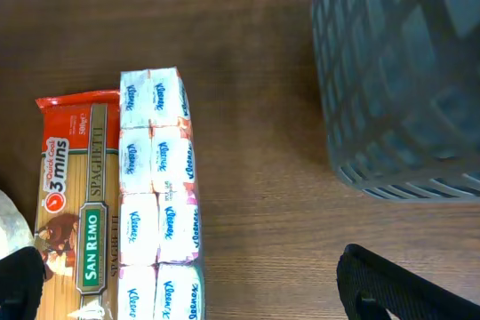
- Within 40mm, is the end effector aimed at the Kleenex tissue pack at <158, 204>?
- No
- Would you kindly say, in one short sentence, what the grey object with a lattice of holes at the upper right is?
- It appears to be a plastic basket.
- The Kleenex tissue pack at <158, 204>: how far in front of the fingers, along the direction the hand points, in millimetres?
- 115mm
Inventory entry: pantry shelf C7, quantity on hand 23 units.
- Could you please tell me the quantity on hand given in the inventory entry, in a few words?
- 23 units
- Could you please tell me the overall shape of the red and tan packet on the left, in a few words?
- A long, flat rectangle
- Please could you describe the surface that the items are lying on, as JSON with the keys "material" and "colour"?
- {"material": "wood or wood-look", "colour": "dark brown"}
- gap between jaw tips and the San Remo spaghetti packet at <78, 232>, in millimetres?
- 199mm
